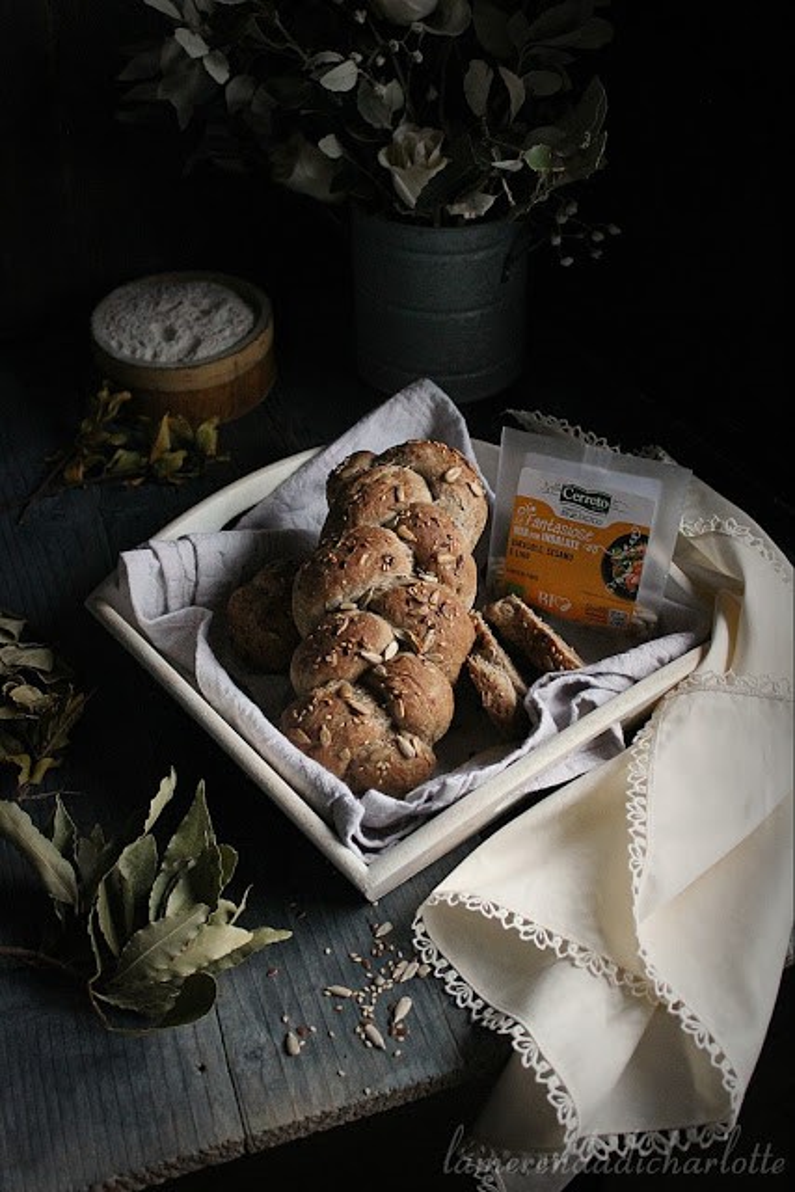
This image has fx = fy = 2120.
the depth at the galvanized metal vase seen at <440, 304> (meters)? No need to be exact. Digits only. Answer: 1.6
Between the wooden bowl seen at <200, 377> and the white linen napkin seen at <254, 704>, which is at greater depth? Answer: wooden bowl
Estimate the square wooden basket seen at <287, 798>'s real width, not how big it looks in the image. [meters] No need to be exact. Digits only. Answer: 0.3
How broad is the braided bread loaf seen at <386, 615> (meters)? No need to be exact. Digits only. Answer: 0.1
